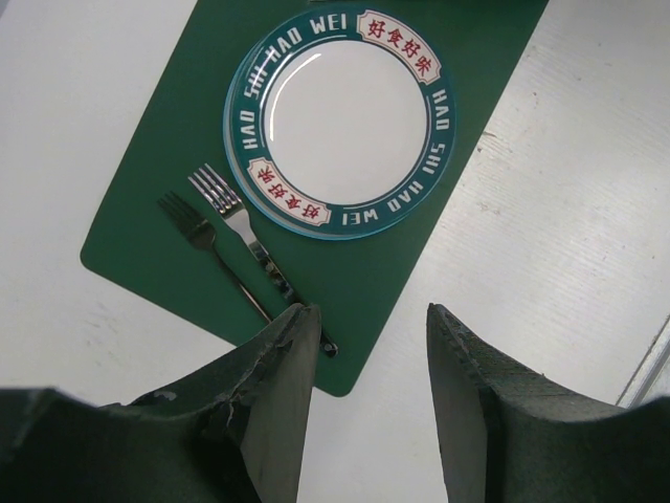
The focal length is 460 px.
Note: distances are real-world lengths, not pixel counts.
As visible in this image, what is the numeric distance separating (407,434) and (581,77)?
370mm

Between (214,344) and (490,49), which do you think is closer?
(490,49)

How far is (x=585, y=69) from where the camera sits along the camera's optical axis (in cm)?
39.5

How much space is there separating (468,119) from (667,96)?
184 mm

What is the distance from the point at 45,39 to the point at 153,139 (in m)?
0.138

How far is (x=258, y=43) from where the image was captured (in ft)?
1.351

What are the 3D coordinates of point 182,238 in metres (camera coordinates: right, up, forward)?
(-0.142, 0.012, 0.441)

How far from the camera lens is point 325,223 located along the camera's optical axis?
1.358 feet

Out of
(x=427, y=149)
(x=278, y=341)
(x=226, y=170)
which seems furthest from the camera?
(x=226, y=170)

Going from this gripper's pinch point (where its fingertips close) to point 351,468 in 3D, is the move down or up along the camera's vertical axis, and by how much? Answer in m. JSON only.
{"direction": "down", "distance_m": 0.191}

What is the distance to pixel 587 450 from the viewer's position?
4.2 cm

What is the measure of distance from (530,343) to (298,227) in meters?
0.242

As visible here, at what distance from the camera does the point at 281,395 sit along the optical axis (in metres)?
0.096

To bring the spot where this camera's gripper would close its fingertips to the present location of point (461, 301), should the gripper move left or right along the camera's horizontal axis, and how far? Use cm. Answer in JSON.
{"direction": "right", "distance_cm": 10.7}

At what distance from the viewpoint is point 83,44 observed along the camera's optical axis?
1.458 feet

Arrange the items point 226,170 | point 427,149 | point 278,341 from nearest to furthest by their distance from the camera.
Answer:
1. point 278,341
2. point 427,149
3. point 226,170

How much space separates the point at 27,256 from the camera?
1.508 feet

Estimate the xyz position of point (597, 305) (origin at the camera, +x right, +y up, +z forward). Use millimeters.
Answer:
(246, -50, 404)

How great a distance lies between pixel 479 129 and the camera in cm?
40.8

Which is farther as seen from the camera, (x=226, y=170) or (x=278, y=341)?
(x=226, y=170)

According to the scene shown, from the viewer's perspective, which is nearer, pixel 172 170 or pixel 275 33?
pixel 275 33

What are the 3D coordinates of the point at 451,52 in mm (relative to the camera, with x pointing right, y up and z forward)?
(107, 181, 407)

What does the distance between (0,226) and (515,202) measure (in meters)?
0.490

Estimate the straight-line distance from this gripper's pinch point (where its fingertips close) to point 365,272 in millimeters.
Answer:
276

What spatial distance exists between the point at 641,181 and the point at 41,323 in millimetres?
586

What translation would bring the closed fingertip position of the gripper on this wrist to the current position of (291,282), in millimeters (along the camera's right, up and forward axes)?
(-51, -9, 282)

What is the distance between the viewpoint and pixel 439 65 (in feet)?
1.271
